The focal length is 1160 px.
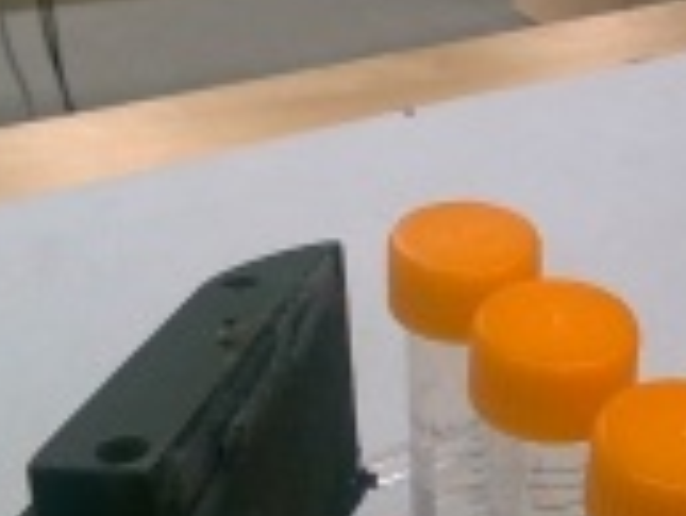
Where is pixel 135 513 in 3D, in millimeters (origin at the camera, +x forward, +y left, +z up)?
(74, 12, -15)

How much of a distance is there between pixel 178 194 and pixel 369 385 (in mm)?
132

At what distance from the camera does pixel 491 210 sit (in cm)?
16.4

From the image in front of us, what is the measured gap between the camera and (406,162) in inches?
17.37

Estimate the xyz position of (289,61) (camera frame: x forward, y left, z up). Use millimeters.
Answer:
(2302, 88, 374)

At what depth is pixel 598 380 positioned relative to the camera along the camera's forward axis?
5.26 inches

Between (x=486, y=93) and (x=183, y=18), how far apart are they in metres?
2.04

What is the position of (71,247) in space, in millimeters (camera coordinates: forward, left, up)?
(402, 84, 3)

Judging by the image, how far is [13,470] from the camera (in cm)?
31.0

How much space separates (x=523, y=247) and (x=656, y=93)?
0.36m

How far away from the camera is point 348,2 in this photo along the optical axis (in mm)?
2574

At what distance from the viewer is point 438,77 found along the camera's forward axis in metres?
0.56

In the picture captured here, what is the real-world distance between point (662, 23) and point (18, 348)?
401mm

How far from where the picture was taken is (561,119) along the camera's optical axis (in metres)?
0.47

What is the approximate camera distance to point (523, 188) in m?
0.42

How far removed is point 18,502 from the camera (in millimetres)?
299

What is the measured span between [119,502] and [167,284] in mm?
307
